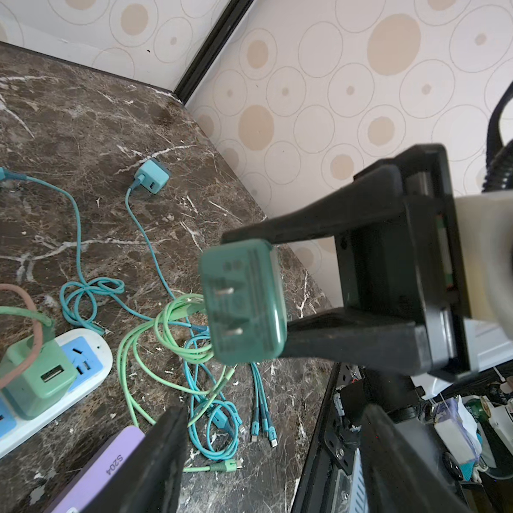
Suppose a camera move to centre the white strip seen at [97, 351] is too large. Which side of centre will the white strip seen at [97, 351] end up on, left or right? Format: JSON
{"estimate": "right"}
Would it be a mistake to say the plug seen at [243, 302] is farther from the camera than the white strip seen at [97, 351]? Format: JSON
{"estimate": "yes"}
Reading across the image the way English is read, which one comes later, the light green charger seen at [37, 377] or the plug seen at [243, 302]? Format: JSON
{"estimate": "the plug"}
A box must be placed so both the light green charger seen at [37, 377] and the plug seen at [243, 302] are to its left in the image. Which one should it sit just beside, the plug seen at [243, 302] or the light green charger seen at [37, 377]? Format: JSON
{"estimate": "the plug"}
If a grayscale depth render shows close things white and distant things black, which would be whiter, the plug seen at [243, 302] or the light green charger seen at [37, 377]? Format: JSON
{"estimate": "the plug"}
